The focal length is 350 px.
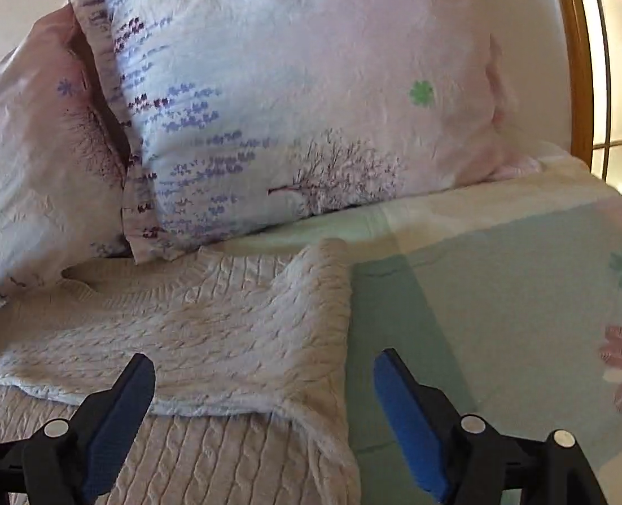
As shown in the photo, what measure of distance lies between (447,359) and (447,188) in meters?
0.183

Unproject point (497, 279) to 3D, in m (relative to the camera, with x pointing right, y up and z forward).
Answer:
(0.154, -0.020, 0.255)

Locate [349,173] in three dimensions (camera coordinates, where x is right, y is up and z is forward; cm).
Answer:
(3.4, 6.9, 29.9)

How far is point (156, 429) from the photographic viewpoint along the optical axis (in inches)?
7.90

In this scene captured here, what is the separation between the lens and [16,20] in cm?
24.4

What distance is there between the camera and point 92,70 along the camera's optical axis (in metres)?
0.295

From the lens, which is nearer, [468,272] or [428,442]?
[428,442]

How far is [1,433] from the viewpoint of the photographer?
7.58 inches

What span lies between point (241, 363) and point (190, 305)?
0.101 m

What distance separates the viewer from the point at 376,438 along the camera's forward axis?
182 mm

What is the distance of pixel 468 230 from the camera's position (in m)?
0.306

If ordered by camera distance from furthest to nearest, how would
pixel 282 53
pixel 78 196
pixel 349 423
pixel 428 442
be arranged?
pixel 78 196
pixel 282 53
pixel 349 423
pixel 428 442

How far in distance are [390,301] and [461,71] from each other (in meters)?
0.237

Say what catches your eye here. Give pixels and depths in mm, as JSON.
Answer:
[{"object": "floral bedsheet", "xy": [548, 304], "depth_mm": 221}, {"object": "sweater", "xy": [210, 462], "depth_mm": 177}, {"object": "pillows", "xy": [294, 84], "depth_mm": 258}]

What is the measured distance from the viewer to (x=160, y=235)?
1.136 feet

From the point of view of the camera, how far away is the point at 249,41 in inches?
9.96

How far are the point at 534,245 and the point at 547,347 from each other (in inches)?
4.63

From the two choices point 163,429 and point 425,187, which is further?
point 425,187
